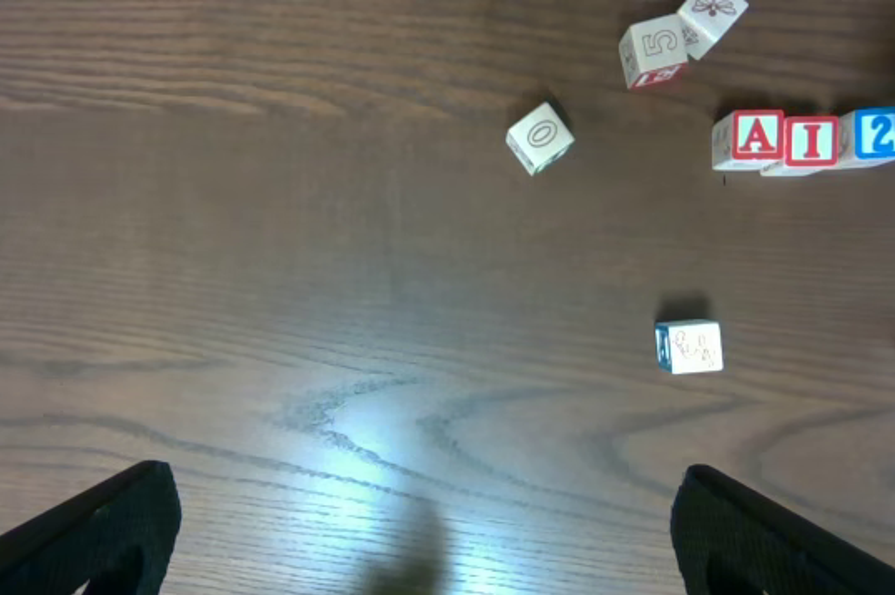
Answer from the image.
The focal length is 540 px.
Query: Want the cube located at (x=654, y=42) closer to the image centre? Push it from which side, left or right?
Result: right
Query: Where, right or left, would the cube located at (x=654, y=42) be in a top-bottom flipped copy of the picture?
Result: right
